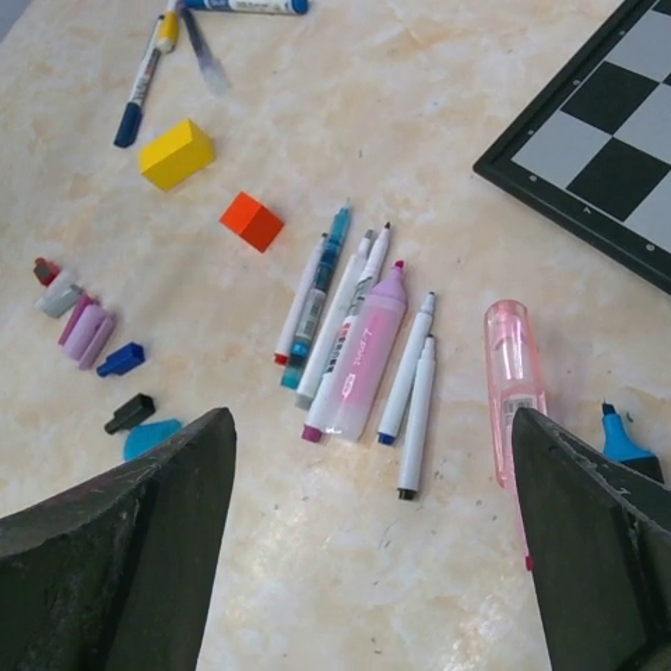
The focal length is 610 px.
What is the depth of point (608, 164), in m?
0.293
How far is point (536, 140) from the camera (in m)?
0.315
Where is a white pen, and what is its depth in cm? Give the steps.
Position in the image: (421, 327)
Edge pixels: (383, 444), (433, 292)
Size in pixels = √((433 − 383)² + (444 − 292)²) = 160 px
Actual size ≈ 8.4 cm
Depth = focal length × actual size / size in pixels = 610 × 8.4 / 160 = 32.0 cm
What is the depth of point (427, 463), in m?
0.299
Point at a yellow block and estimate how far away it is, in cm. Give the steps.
Position in the image: (178, 153)
Edge pixels: (145, 176), (206, 135)
Size in pixels = √((206 − 145)² + (176 − 135)²) = 73 px
Actual size ≈ 5.5 cm
Depth = focal length × actual size / size in pixels = 610 × 5.5 / 73 = 46.0 cm
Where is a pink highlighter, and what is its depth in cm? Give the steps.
Position in the image: (379, 318)
Edge pixels: (338, 433), (397, 262)
Size in pixels = √((397 − 338)² + (433 − 262)²) = 181 px
Actual size ≈ 10.0 cm
Depth = focal length × actual size / size in pixels = 610 × 10.0 / 181 = 33.7 cm
